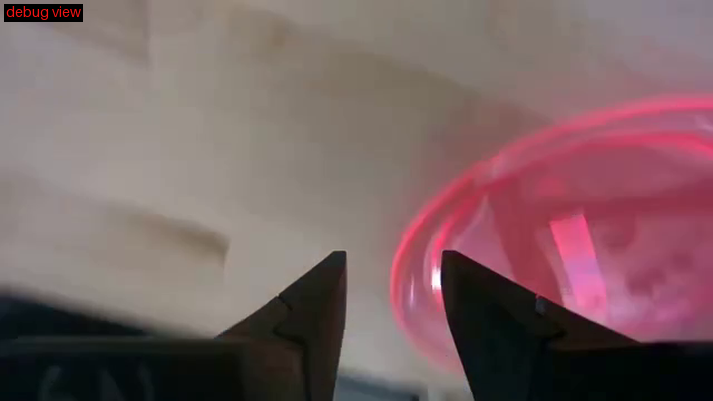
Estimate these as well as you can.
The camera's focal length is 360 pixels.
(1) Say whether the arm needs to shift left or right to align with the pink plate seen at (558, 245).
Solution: right
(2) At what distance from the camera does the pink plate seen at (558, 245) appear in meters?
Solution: 0.147 metres
